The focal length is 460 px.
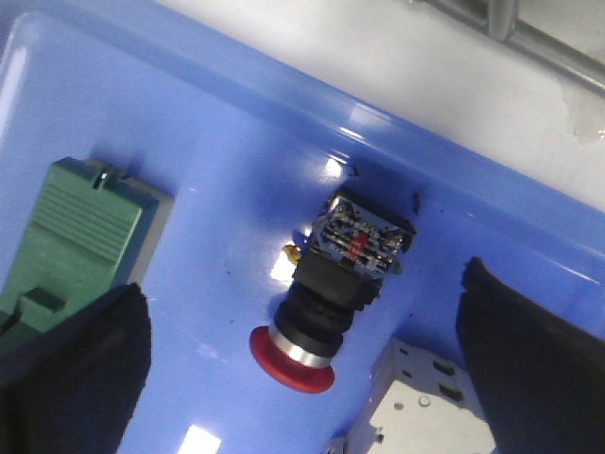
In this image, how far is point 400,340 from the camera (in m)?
0.204

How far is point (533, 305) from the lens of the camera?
0.299ft

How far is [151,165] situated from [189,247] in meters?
0.042

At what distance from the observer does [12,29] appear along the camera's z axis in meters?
0.213

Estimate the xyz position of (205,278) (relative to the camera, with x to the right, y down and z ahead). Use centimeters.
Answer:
(-4.6, 3.4, 21.9)

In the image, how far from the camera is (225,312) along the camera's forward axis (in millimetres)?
220

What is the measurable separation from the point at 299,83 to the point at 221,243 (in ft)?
0.278

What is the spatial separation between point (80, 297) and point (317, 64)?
0.140 meters

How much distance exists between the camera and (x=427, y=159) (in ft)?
0.557

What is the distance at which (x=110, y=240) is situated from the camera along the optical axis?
0.191m

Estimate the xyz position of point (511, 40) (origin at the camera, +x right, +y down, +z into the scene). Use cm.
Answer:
(7.7, -6.1, 17.3)

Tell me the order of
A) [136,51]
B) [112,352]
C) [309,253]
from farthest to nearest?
[136,51] → [309,253] → [112,352]

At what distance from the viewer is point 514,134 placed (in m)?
0.191

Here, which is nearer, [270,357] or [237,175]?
[270,357]

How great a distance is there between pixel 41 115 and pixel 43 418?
0.190 m

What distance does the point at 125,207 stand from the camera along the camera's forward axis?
7.44 inches

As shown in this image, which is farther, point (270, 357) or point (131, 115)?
point (131, 115)

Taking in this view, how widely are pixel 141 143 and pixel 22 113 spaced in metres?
0.061

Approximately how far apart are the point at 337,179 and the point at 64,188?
11.3 centimetres

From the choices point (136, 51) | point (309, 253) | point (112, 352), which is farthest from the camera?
point (136, 51)

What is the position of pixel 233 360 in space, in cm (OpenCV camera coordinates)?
(-3.4, 7.4, 22.3)

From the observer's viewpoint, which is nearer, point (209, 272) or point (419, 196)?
point (419, 196)

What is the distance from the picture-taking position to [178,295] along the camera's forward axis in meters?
0.222
